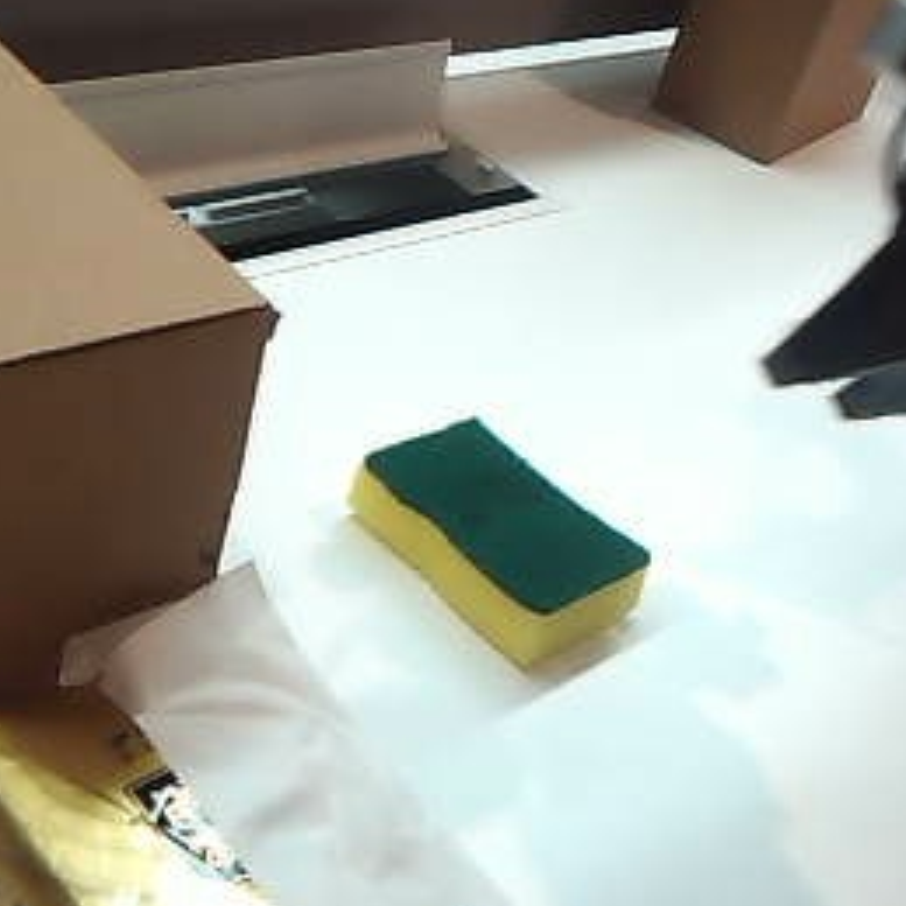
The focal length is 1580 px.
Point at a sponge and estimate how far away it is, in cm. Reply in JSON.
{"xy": [536, 575], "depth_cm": 59.5}
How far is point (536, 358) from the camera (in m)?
0.780
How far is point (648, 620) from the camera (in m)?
0.634
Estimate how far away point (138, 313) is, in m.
0.408
